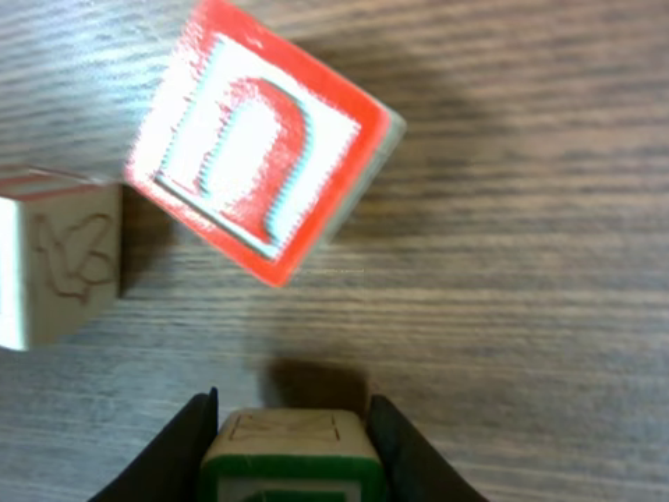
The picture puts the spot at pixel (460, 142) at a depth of 8.5cm.
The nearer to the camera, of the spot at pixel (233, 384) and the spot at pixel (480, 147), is the spot at pixel (480, 147).
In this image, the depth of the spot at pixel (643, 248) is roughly 8.3cm.
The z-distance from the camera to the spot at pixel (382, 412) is 8.4cm.
